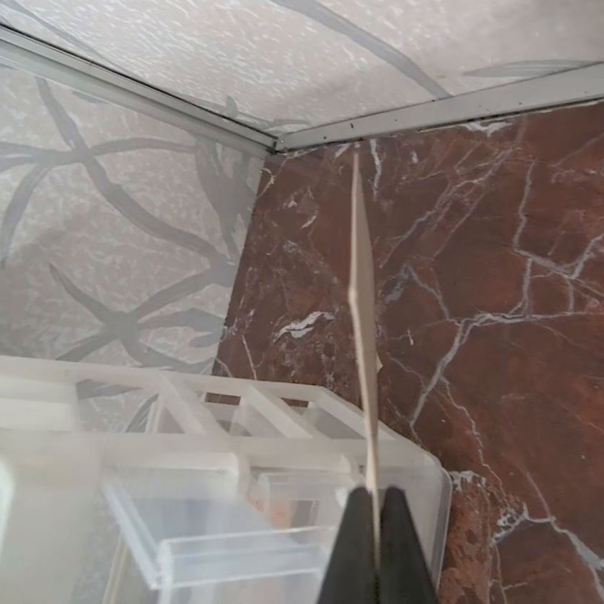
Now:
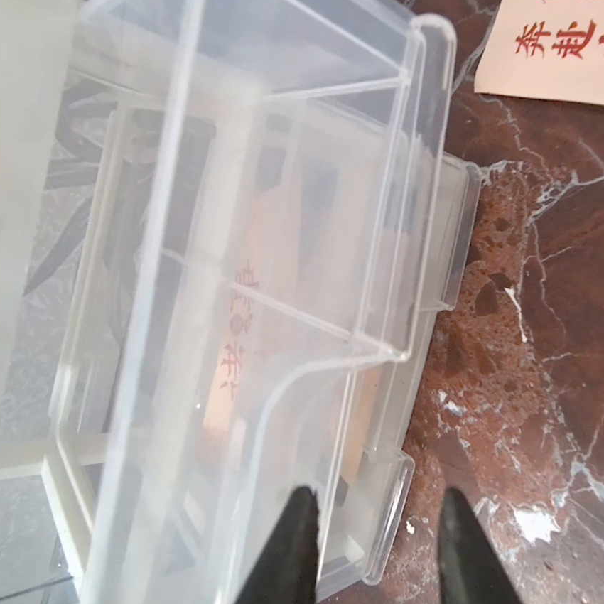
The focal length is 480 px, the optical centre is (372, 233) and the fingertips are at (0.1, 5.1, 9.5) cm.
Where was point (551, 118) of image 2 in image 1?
[505, 443]
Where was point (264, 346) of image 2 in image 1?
out of view
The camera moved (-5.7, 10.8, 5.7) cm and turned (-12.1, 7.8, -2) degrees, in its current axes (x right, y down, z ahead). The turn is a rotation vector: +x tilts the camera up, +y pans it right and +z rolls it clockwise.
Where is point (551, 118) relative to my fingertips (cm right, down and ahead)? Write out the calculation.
Match in image 1: (505, 443)
Lens distortion: small, but non-square pixels can throw off triangulation
Depth by eye ≈ 24.5 cm
Right of the camera ≈ 9.2 cm
Down from the camera ≈ -5.5 cm
Offset = (right, down, depth) − fingertips = (9.2, -5.5, 24.5) − (0.1, 5.1, 9.5) = (9.1, -10.6, 15.0) cm
Is that point where the fingertips would close? no
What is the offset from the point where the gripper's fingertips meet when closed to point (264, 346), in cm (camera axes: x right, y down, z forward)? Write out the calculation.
Match in image 1: out of view, so can't triangulate
Depth by eye ≈ 12.9 cm
Right of the camera ≈ -2.9 cm
Down from the camera ≈ 2.8 cm
Offset = (right, down, depth) − fingertips = (-2.9, 2.8, 12.9) − (0.1, 5.1, 9.5) = (-3.0, -2.3, 3.4) cm
Is that point where the fingertips would close? no
